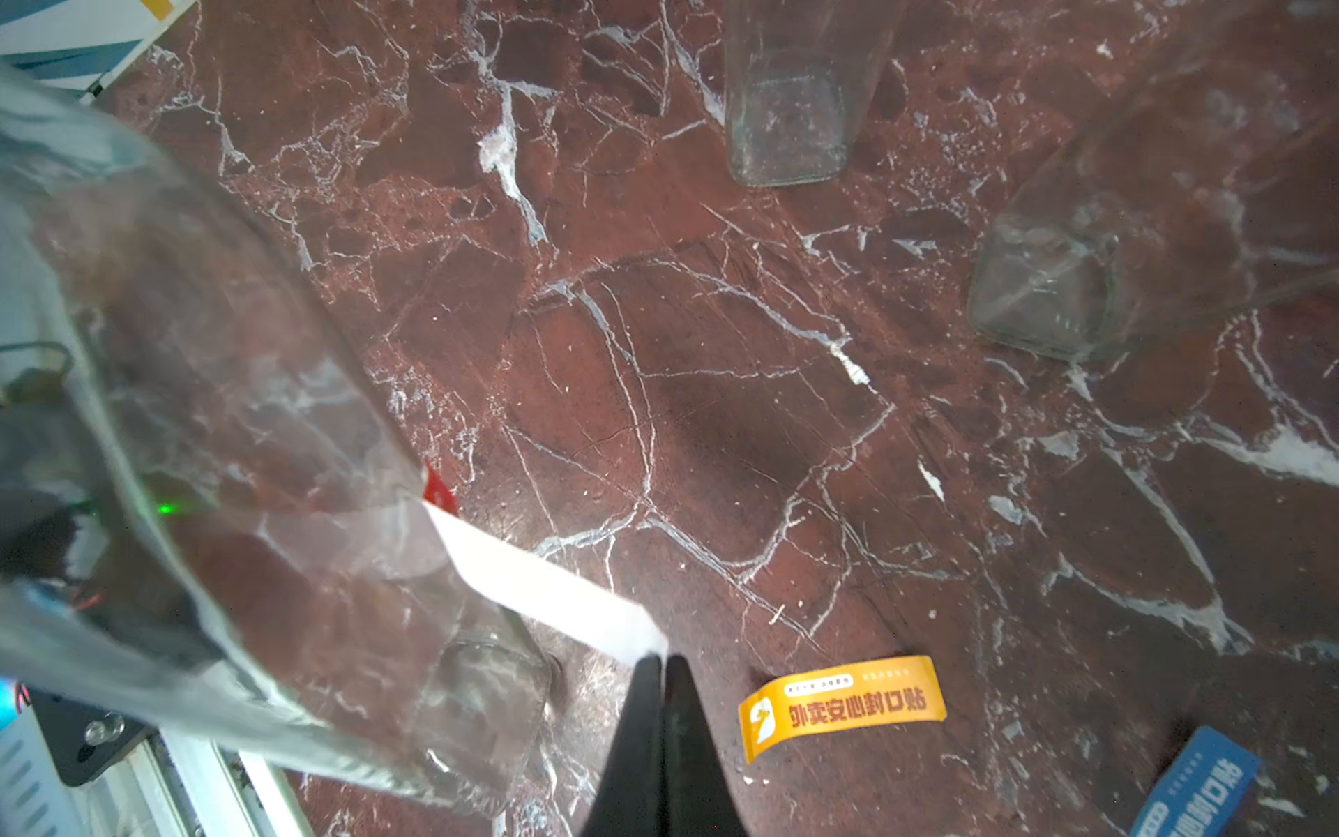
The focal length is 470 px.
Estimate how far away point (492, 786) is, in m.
0.19
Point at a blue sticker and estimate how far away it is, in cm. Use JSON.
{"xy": [1196, 789], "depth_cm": 16.1}
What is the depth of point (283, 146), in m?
0.27
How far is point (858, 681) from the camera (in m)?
0.18
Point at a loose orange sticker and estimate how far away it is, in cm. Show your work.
Pixel: (840, 706)
Endpoints: (741, 726), (939, 681)
Apparent size = √((939 − 741)² + (726 − 681)²) = 203 px
Real size ≈ 7.6 cm
Depth = focal length × real size ÷ apparent size = 470 × 7.6 ÷ 203 = 17.6 cm
